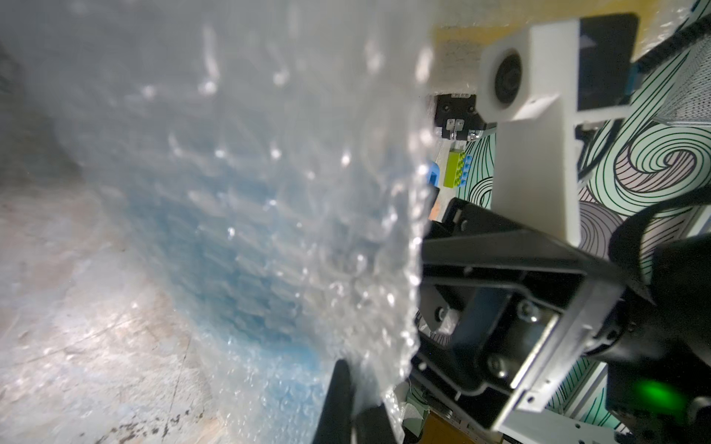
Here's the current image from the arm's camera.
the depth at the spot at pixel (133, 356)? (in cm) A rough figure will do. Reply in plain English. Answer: The distance from the camera to the spot at pixel (133, 356) is 12 centimeters.
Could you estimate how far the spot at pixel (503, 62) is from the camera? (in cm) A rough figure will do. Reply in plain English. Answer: The distance from the camera to the spot at pixel (503, 62) is 10 centimeters.
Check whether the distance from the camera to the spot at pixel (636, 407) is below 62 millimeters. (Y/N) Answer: N.
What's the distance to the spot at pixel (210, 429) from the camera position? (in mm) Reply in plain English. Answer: Relative to the camera, the spot at pixel (210, 429) sits at a depth of 165 millimeters.
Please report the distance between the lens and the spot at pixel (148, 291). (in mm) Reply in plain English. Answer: From the lens, the spot at pixel (148, 291) is about 114 millimeters away.
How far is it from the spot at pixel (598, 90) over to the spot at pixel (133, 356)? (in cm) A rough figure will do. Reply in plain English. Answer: Measured point to point, the spot at pixel (598, 90) and the spot at pixel (133, 356) are 23 centimeters apart.
